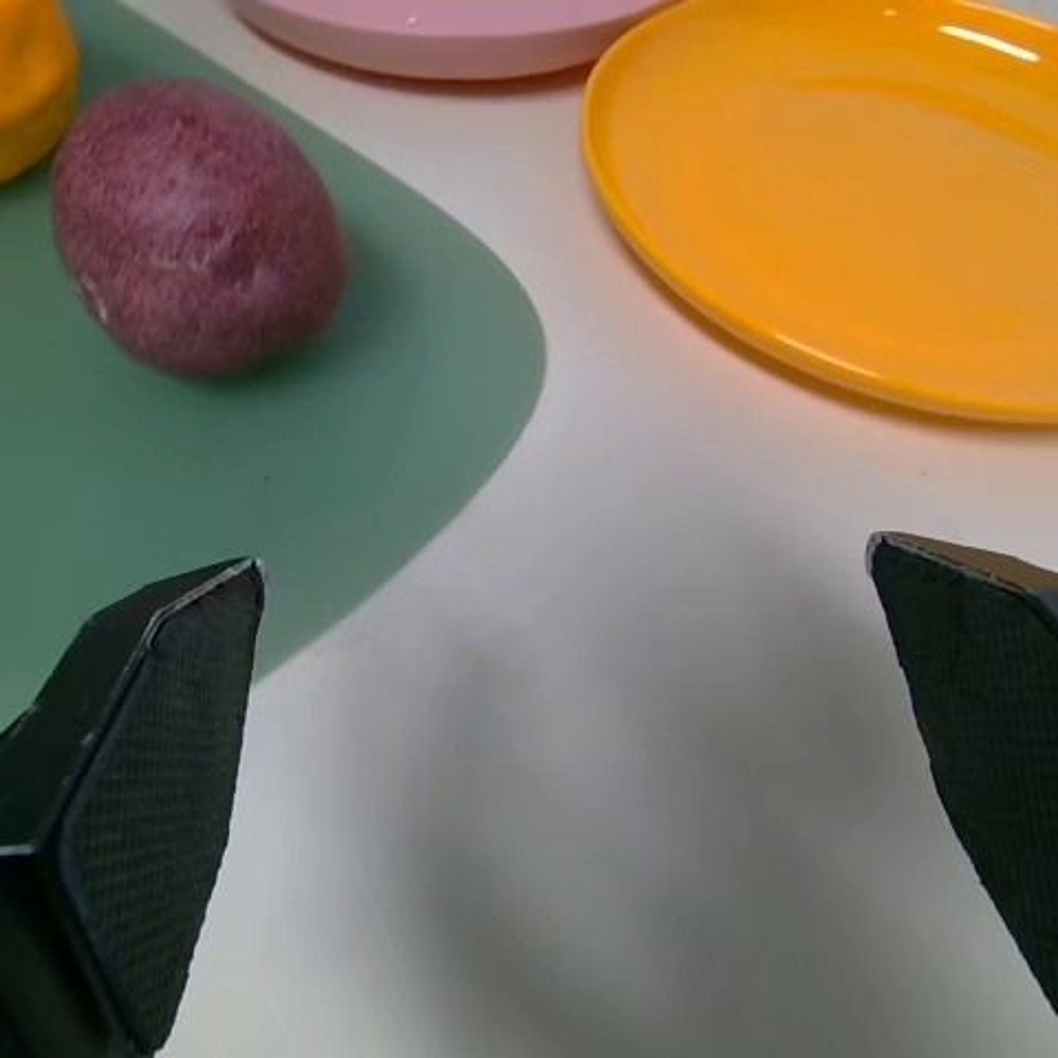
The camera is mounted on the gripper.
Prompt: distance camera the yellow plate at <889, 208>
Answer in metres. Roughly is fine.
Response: The z-distance from the camera to the yellow plate at <889, 208> is 0.26 metres.

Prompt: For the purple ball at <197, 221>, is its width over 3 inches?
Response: no

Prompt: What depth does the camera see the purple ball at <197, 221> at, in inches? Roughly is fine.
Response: The z-distance from the camera to the purple ball at <197, 221> is 6 inches.

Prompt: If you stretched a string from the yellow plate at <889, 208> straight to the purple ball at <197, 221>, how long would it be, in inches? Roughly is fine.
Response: A straight line from the yellow plate at <889, 208> to the purple ball at <197, 221> would be 8 inches long.

